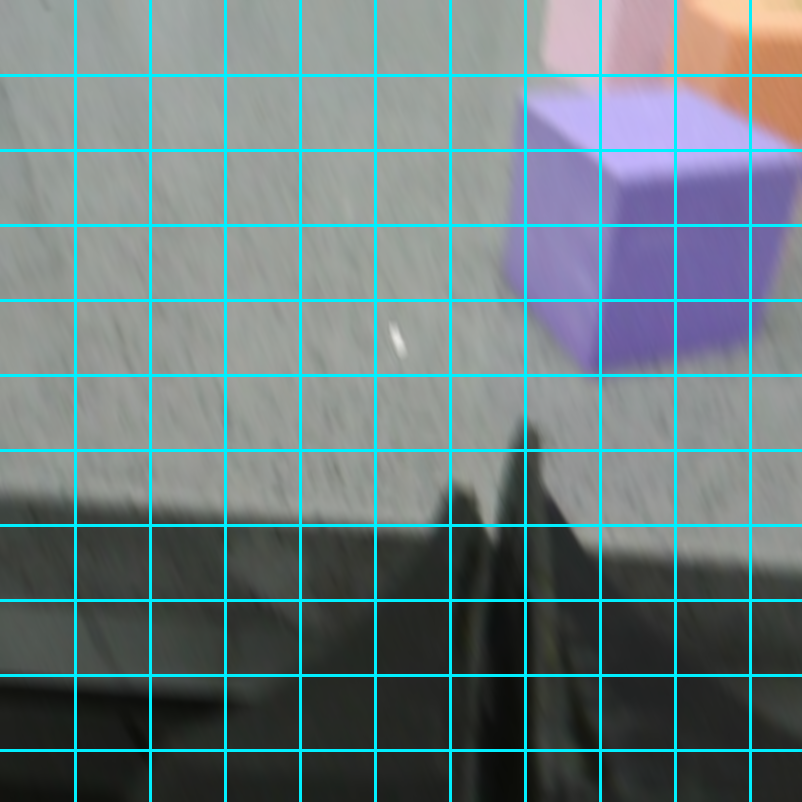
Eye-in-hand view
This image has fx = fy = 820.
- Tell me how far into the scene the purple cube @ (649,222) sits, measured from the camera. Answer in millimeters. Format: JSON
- {"result_mm": 209}
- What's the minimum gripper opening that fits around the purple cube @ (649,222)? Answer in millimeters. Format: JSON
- {"result_mm": 81}
